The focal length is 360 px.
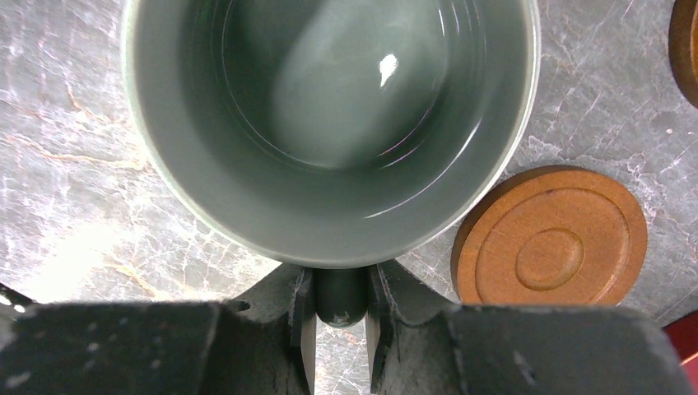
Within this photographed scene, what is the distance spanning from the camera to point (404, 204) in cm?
10.5

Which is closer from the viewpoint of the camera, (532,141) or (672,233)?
(532,141)

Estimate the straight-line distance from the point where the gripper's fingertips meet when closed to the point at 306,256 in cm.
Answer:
5.4

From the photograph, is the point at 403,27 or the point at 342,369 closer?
the point at 403,27

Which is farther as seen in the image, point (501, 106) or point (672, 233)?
point (672, 233)

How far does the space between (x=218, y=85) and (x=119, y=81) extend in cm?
8.4

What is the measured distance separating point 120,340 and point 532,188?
0.633 feet

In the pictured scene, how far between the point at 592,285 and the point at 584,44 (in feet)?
0.443

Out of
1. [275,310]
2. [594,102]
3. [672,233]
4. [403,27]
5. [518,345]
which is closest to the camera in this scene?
[518,345]

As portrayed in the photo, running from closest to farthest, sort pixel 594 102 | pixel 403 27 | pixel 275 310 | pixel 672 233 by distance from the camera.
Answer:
pixel 275 310 → pixel 403 27 → pixel 594 102 → pixel 672 233

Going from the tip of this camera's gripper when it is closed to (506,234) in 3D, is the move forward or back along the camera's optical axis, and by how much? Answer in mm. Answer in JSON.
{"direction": "forward", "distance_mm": 44}

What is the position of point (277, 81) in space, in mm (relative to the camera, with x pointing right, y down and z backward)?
(-25, -42, -127)

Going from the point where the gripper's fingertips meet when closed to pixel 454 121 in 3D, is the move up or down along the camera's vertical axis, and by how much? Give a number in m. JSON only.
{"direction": "up", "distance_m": 0.041}

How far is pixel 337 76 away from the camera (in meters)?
0.128

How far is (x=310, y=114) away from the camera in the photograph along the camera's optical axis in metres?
0.131

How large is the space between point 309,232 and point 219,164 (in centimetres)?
3.2

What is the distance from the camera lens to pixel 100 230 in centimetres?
18.7

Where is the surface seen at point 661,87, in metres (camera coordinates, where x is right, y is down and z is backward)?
(0.161, -0.057, -0.181)

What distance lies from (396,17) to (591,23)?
11.4 cm

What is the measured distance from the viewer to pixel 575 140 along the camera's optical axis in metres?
0.188

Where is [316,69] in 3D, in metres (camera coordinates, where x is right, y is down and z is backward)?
(-0.011, -0.046, -0.127)

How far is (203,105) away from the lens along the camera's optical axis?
102 millimetres

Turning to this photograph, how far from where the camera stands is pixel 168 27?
8.3 centimetres

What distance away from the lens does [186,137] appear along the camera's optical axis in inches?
3.56

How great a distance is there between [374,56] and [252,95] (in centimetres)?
4.6

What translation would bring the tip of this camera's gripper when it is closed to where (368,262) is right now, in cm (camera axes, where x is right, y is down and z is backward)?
(0.7, 0.1, 5.2)

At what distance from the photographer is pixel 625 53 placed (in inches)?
6.87
